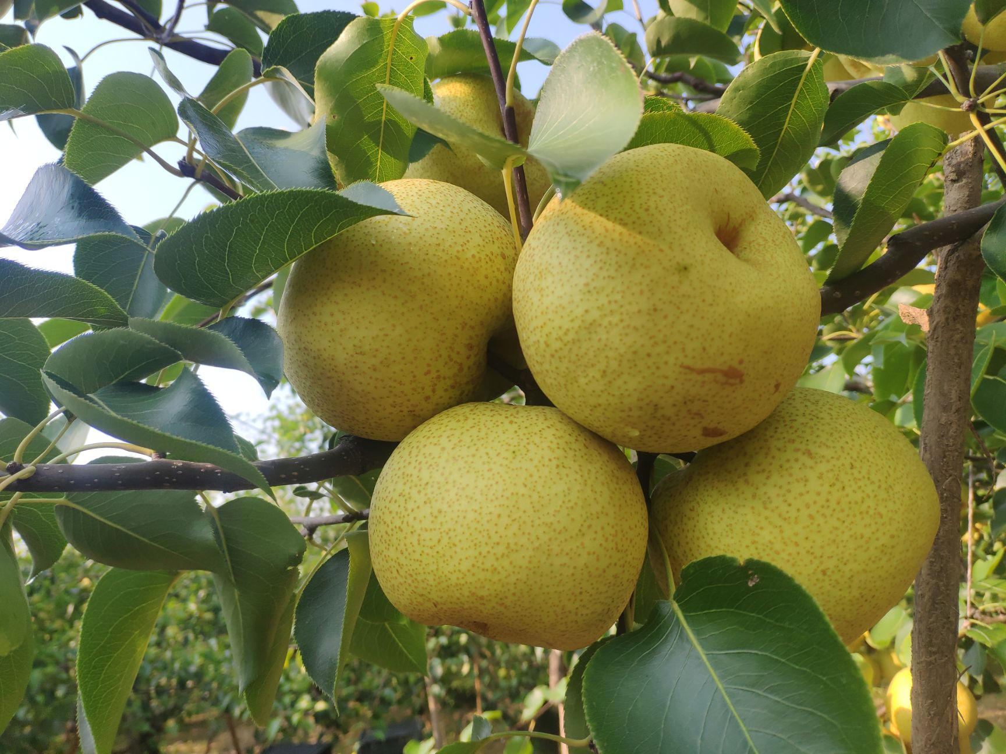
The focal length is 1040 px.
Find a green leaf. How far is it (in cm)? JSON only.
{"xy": [251, 241], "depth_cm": 31.5}
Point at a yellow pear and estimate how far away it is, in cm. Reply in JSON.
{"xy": [658, 301], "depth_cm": 29.1}
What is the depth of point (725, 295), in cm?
29.4
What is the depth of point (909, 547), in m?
0.329
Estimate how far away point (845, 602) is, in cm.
32.4
